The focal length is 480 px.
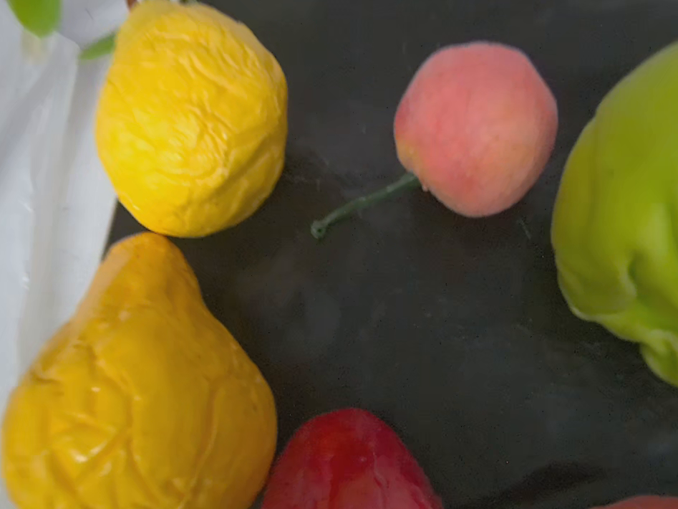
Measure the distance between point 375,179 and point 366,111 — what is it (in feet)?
0.07

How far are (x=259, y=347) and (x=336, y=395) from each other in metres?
0.03

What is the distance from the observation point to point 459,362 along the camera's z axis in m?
0.13

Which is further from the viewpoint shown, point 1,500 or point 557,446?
point 1,500

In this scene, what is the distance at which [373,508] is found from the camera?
0.305 ft

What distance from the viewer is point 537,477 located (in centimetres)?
11.9

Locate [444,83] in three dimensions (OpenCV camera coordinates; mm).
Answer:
(23, -36, 119)

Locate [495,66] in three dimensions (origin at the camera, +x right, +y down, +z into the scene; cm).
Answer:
(3.4, -3.9, 11.9)

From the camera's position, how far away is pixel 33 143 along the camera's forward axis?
7.40 inches

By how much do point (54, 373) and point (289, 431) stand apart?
2.62 inches

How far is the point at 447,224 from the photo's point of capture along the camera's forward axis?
0.14 meters

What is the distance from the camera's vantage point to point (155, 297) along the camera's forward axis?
0.11m

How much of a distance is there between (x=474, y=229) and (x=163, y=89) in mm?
88

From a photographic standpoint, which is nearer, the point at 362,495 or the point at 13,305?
the point at 362,495

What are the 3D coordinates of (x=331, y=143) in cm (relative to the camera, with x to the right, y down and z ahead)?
(-0.3, -3.2, 15.7)

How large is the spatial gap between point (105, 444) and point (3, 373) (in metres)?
0.12

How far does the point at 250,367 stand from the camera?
116mm

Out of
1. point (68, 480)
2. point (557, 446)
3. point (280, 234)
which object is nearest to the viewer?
point (68, 480)

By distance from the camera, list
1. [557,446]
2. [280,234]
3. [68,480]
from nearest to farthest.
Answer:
[68,480] → [557,446] → [280,234]

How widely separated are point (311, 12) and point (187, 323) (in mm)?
116

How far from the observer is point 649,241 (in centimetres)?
9.1

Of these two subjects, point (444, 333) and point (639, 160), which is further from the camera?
point (444, 333)

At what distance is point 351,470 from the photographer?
0.10m
